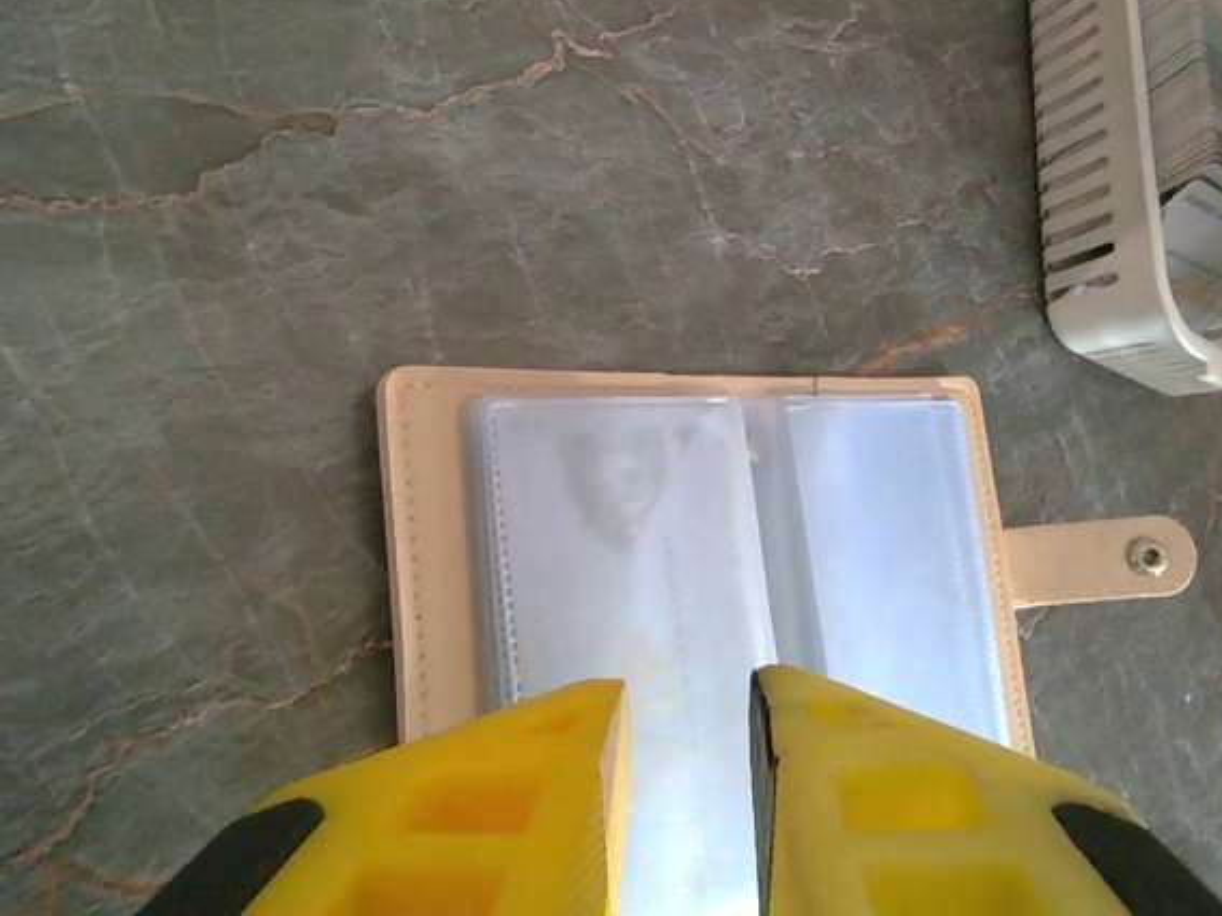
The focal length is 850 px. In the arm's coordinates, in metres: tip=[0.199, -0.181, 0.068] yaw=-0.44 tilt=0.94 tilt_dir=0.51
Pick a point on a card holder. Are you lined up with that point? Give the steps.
Card holder: pixel (434, 552)
Spot straight below the gripper: (496, 690)
Gap right in the picture ≈ -0.010 m
Gap up in the picture ≈ 0.021 m
Picture right, in the arm's axes = (cos(yaw), sin(yaw)) = (cos(-0.44), sin(-0.44)) = (0.905, -0.426)
Picture up, in the arm's axes = (-sin(yaw), cos(yaw)) = (0.426, 0.905)
Move = gap right × picture right + gap up × picture up = -0.010 × (0.905, -0.426) + 0.021 × (0.426, 0.905) = (0.000, 0.023) m
Target = tip + move = (0.199, -0.181) + (0.000, 0.023) = (0.199, -0.158) m
Length of the move = √(0.000² + 0.023²) = 0.023 m
Lined up (within 0.02 m)? 0.023 ≥ 0.02, so no
